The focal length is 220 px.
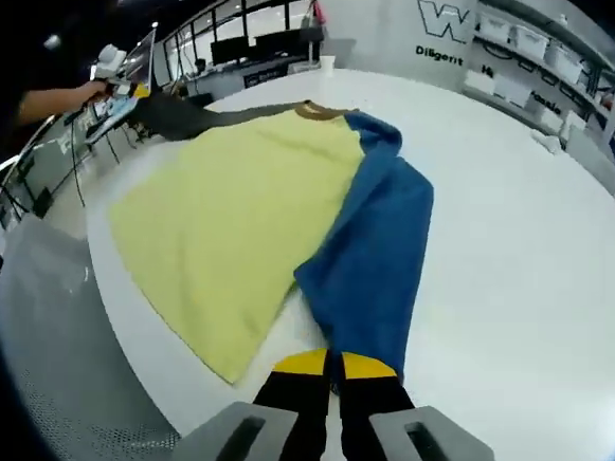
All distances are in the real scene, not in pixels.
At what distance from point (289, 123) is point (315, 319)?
34.2 centimetres

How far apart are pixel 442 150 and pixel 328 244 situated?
266mm

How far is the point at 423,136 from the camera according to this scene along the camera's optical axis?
0.323 m

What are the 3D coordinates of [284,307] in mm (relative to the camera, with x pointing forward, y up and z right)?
(157, -56, -18)

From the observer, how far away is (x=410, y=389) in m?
0.105

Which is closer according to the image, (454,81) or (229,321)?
(229,321)

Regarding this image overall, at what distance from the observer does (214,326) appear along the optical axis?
0.148 m

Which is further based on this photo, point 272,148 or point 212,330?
point 272,148

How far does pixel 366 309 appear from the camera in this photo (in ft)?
0.471

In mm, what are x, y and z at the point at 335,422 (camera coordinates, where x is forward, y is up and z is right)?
(99, -117, 13)

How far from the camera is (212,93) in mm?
2000

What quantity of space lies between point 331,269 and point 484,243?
6.20 inches

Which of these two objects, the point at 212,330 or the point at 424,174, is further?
the point at 424,174

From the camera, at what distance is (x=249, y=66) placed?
1.694m

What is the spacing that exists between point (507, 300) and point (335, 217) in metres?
0.181

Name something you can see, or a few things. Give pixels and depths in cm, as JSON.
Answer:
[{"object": "shirt", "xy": [228, 211], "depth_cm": 23.1}, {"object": "blue sleeve", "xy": [376, 254], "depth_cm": 17.3}]

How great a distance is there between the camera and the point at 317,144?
30.3 cm

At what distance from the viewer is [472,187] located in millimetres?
229
